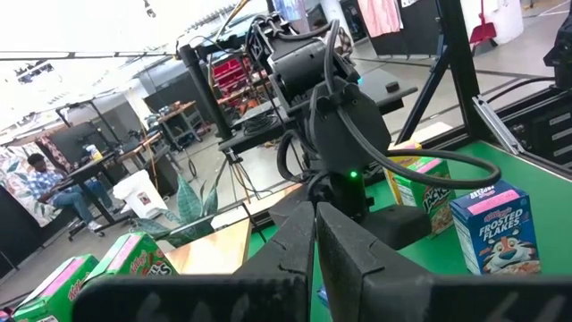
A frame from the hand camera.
**I'd like to know how much farther pixel <34, 90> is than pixel <546, 140> from where the camera is.**
Seen from the camera, pixel <34, 90> lies further off than pixel <546, 140> by about 336.4 centimetres.

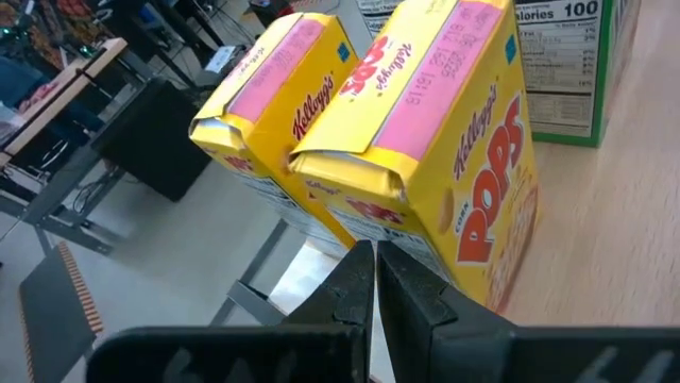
**I'd like to know how much farther pixel <652, 114> is than pixel <374, 114> from where the camera is.**
Seen from the camera, pixel <652, 114> lies further off than pixel <374, 114> by about 9.5 centimetres.

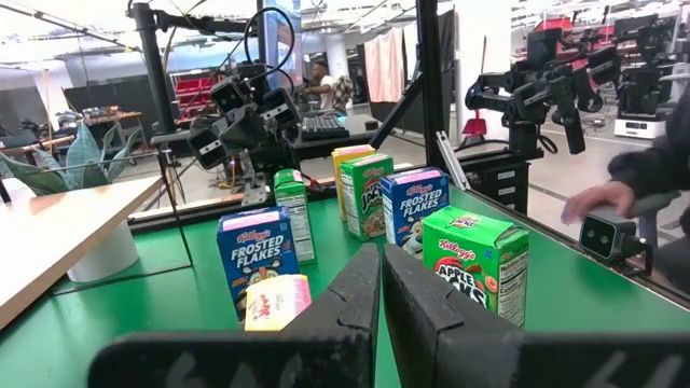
**I'd like to know how much farther pixel <383, 84> is than pixel <78, 217> from where the camera is.**
Seen from the camera, pixel <383, 84> lies further off than pixel <78, 217> by about 497.9 centimetres.

